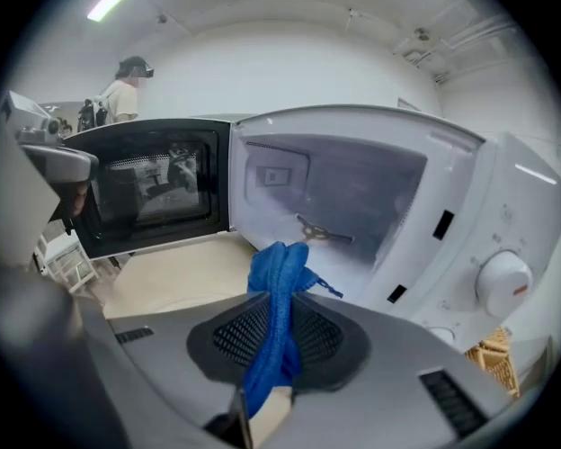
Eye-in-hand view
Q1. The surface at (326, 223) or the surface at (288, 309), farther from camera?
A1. the surface at (326, 223)

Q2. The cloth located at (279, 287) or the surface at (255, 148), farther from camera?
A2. the surface at (255, 148)

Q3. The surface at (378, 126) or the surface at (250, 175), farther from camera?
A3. the surface at (250, 175)

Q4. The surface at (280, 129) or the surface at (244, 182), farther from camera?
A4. the surface at (244, 182)

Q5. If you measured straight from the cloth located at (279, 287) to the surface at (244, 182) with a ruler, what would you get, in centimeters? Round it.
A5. 24 centimeters

